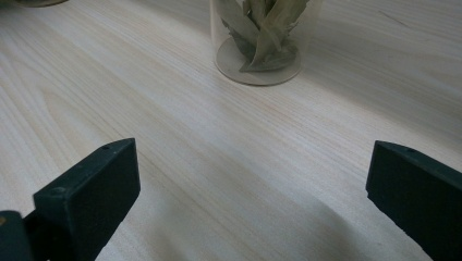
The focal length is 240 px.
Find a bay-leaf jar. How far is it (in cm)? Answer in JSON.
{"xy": [262, 28], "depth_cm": 13.2}
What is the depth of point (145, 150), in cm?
12.9
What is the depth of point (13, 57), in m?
0.177
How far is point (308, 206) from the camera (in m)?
0.111
